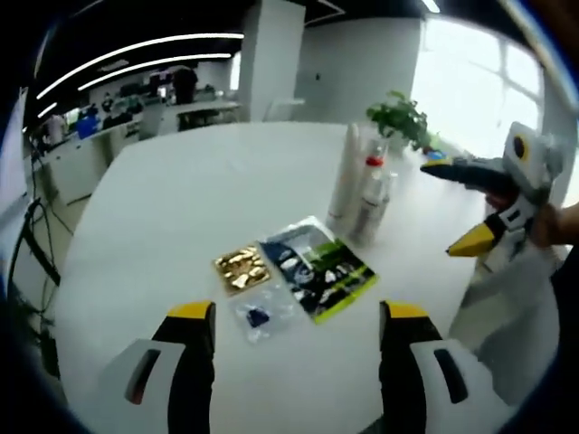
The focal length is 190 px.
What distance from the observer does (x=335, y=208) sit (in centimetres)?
30.6

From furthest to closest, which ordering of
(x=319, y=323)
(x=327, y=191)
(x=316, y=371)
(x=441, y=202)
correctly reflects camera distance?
(x=441, y=202) > (x=327, y=191) > (x=319, y=323) > (x=316, y=371)

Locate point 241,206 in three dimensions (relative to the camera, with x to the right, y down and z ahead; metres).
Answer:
(-0.100, -0.018, 0.356)

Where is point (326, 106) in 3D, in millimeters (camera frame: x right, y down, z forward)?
(551, -1879, 2883)

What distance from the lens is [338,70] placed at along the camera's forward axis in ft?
7.860

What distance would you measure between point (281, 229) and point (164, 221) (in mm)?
219

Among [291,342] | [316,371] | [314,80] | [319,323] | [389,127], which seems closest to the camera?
[316,371]

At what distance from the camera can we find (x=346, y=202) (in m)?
0.293

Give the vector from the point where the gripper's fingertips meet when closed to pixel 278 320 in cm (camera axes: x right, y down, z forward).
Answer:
(-1.5, 6.9, 7.1)

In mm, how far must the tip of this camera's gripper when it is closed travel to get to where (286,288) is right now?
114

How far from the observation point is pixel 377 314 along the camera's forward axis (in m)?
0.209

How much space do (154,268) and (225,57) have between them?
18.619 ft

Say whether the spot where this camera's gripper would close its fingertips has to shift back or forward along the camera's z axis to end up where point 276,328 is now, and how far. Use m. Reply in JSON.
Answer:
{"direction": "forward", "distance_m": 0.063}

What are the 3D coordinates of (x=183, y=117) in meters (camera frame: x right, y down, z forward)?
(-1.873, -1.673, 2.547)

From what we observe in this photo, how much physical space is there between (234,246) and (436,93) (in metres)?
2.637

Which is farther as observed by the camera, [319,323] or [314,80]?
[314,80]

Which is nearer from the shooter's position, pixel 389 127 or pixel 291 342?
pixel 291 342

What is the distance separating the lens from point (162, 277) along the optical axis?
0.210 metres

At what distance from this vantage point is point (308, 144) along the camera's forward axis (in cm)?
74.5

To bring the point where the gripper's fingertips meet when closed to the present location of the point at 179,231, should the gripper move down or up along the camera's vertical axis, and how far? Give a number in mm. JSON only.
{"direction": "up", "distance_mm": 25}

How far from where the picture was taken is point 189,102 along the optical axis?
2714 millimetres

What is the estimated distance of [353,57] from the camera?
6.877 ft

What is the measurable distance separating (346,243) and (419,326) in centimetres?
24.2

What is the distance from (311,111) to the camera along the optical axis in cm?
316.4

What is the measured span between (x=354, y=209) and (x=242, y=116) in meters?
2.985

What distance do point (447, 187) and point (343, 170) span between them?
728mm
